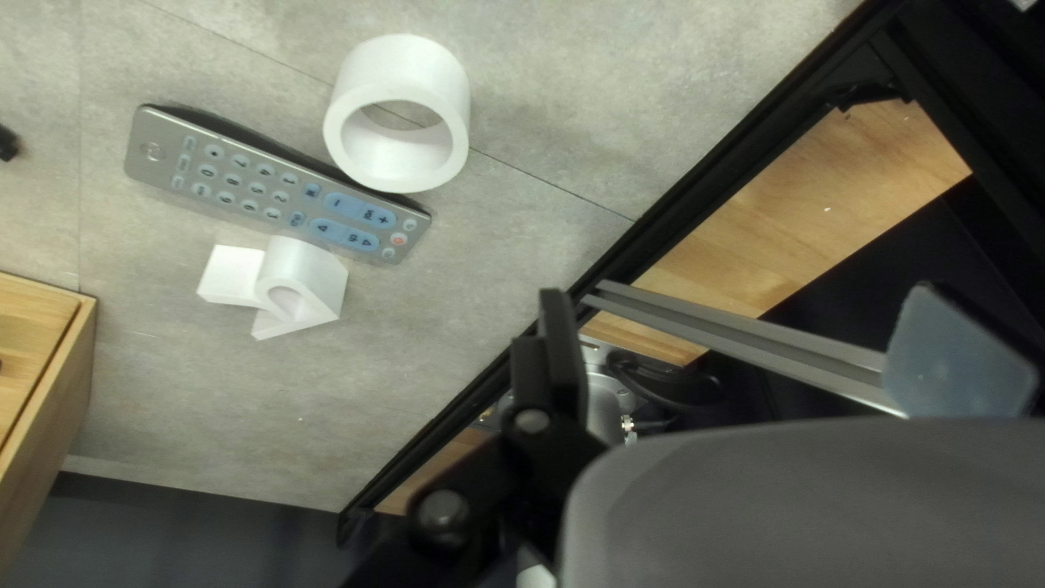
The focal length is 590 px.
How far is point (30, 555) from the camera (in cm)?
70.1
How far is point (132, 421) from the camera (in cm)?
56.8
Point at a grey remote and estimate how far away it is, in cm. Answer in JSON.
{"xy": [261, 194], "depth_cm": 31.3}
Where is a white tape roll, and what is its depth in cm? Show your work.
Position in the image: (398, 75)
Opposite edges: (392, 192), (401, 33)
Span in pixels = sqrt((401 - 392)**2 + (192 - 33)**2) = 159 px
True span ~ 7.3 cm
Distance from the camera = focal length * true span / span in pixels = 590 * 7.3 / 159 = 27.1 cm
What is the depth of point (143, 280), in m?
0.40
